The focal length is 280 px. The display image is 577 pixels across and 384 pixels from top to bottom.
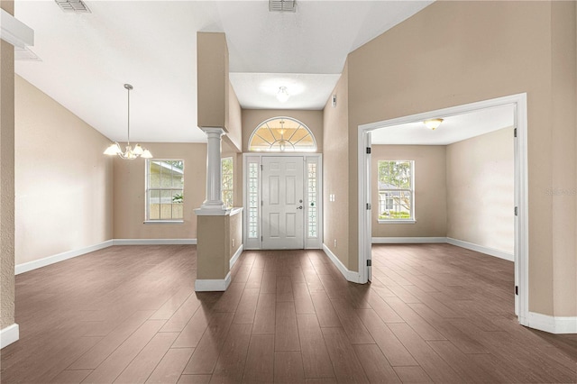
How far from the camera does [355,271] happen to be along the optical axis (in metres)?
4.02

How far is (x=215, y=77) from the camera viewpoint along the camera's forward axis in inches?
144

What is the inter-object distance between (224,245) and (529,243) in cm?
327

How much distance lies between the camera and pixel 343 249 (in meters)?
4.43

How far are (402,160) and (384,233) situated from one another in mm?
1966

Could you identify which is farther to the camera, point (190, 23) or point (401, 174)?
point (401, 174)

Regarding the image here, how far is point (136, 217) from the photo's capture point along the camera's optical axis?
7.12 meters

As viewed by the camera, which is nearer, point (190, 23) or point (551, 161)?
point (551, 161)

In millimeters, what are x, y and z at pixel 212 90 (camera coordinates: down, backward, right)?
(-1306, -3660, -981)

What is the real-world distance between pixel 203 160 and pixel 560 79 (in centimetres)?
657

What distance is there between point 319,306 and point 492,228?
491 cm

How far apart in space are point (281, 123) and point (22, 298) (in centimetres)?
526

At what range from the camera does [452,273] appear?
4520 millimetres

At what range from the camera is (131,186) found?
712cm

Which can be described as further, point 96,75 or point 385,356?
point 96,75

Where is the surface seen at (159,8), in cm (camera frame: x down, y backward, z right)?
(-219, -339, -154)

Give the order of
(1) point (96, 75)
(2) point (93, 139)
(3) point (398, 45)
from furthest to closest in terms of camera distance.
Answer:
(2) point (93, 139) > (1) point (96, 75) > (3) point (398, 45)

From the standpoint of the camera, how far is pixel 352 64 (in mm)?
4074

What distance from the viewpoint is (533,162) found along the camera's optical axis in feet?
8.60

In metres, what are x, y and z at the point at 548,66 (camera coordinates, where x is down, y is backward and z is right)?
(-1.12, -2.52, 2.31)

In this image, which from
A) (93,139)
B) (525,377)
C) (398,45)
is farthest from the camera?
(93,139)

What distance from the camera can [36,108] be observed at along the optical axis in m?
4.93

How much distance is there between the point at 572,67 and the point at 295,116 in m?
4.71
